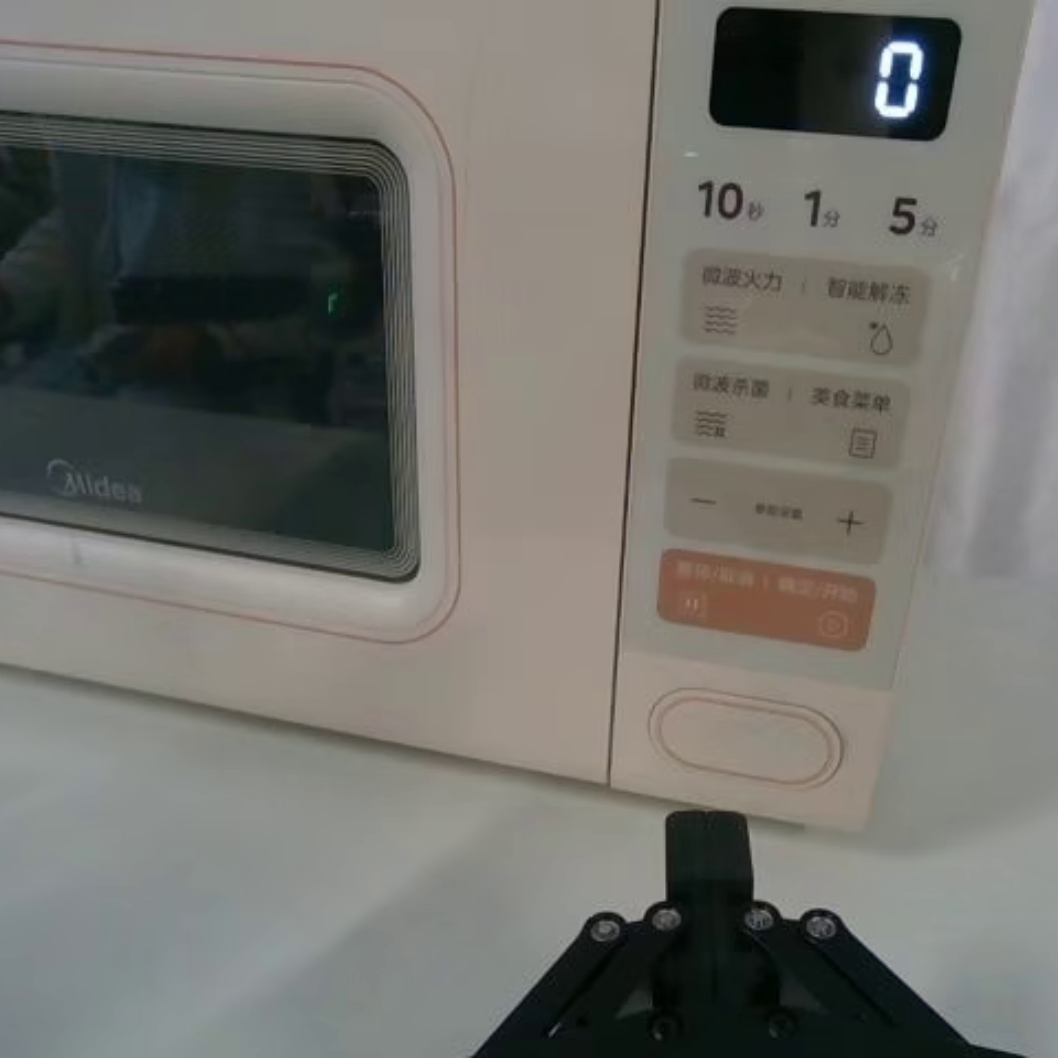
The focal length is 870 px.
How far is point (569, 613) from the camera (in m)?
0.255
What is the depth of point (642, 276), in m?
0.215
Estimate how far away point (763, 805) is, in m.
0.268
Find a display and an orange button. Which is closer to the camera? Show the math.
Display: at (834, 76), depth ~ 19.0 cm
Orange button: at (768, 602), depth ~ 24.1 cm
Compare the depths: 19.0 < 24.1
Answer: display
